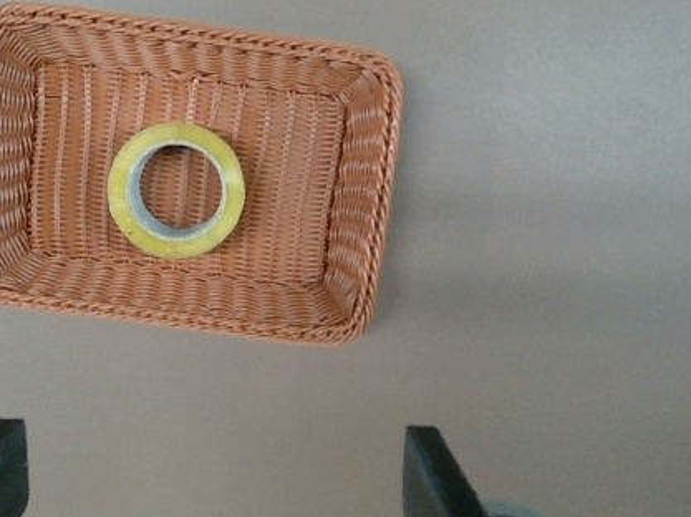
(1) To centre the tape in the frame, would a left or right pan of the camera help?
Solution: Left.
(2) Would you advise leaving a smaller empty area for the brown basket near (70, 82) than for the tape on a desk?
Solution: No.
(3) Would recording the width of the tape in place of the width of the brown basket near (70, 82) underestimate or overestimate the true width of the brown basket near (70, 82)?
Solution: Underestimate.
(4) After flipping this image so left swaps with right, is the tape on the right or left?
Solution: Right.
